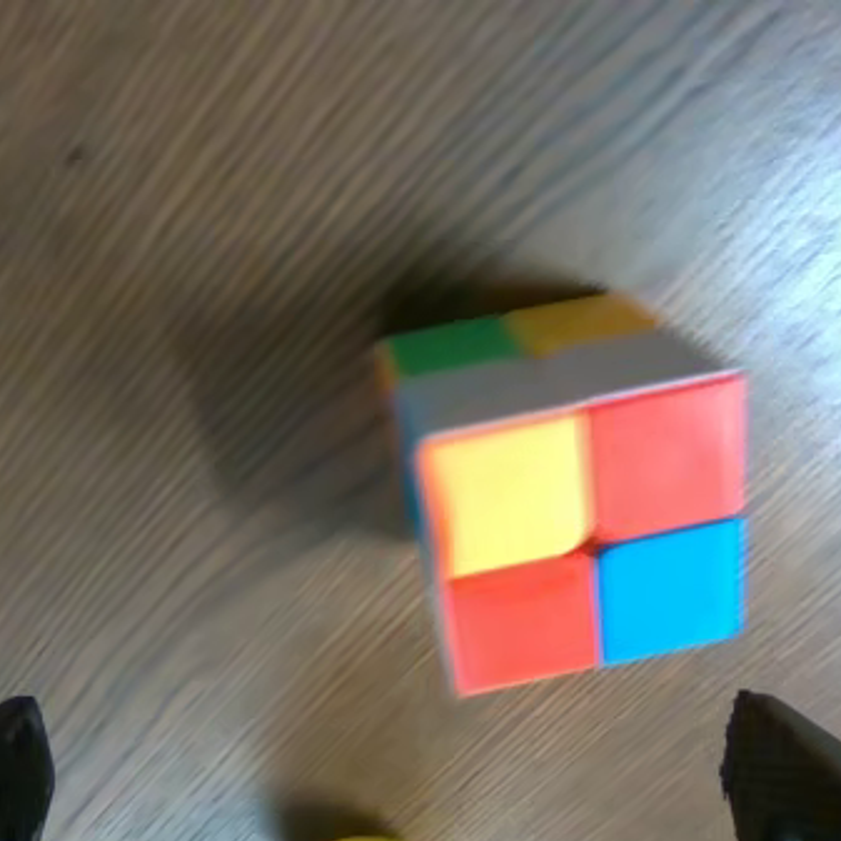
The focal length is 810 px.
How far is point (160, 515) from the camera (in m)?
0.175
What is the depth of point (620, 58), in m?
0.144
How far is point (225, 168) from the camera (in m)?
0.146
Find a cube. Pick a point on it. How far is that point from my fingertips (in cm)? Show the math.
Where the fingertips would meet: at (365, 743), depth ~ 9.5 cm
Cube: at (565, 410), depth ~ 11.9 cm
Forward = object depth - fingertip depth = 11.9 - 9.5 = 2.4 cm
Right of the fingertips ~ 2.9 cm
Down from the fingertips ~ -4.0 cm
Distance = sqrt(forward**2 + right**2 + down**2) = sqrt(2.4**2 + 2.9**2 + (-4.0)**2) = 5.5 cm
